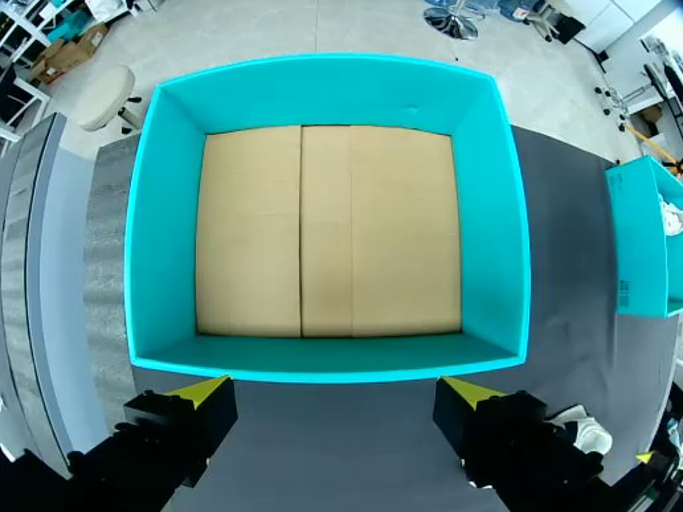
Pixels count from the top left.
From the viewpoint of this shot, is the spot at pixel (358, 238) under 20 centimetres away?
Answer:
No
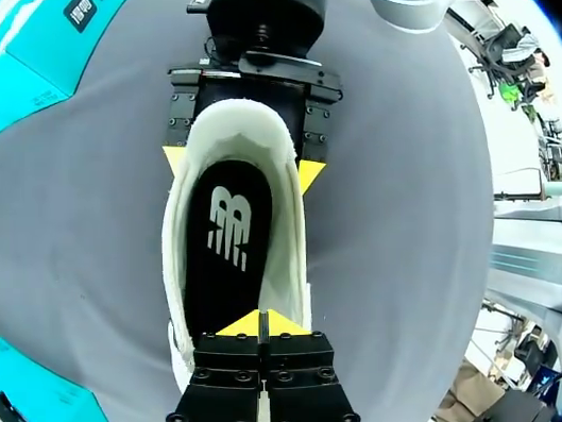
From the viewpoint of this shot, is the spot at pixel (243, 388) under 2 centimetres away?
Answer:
No
